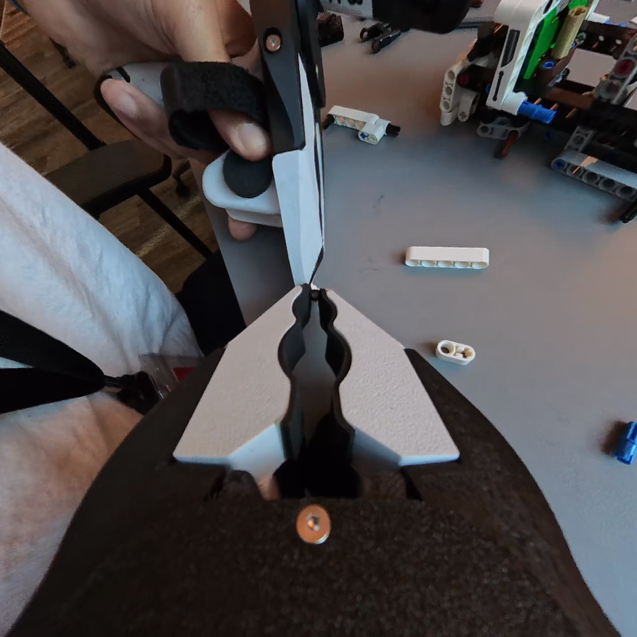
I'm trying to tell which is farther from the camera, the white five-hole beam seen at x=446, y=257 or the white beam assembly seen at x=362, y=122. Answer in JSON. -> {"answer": "white beam assembly"}
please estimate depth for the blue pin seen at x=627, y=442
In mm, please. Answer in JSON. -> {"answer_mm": 106}
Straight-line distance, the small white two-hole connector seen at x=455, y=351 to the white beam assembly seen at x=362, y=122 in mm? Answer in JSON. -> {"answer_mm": 164}
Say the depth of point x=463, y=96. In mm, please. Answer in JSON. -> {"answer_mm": 174}
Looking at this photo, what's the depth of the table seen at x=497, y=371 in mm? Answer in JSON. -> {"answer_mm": 129}
